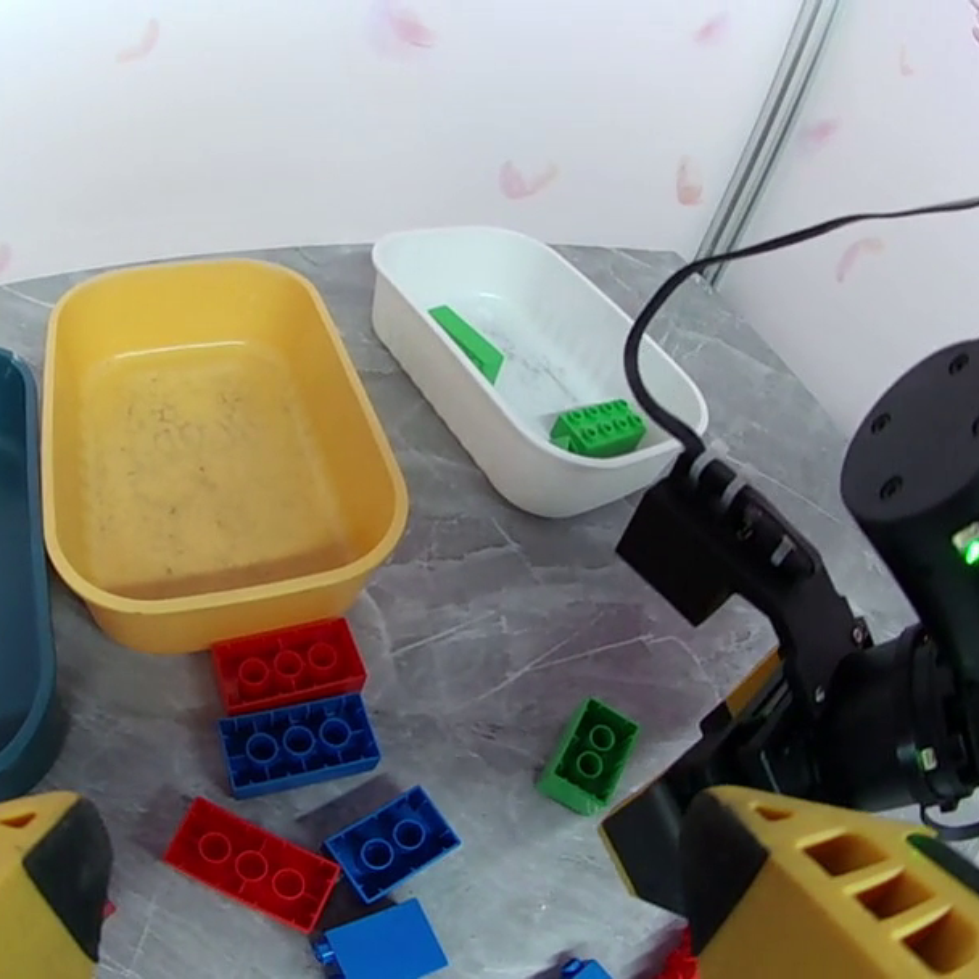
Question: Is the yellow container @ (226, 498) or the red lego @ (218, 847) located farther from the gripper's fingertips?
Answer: the yellow container

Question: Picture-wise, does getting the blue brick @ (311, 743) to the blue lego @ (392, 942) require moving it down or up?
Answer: down

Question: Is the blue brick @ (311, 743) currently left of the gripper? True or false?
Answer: true

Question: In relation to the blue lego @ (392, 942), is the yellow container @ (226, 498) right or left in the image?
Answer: left

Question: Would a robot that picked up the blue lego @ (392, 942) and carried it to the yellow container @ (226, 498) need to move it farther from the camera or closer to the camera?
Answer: farther

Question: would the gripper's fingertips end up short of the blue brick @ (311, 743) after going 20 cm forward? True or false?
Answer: false

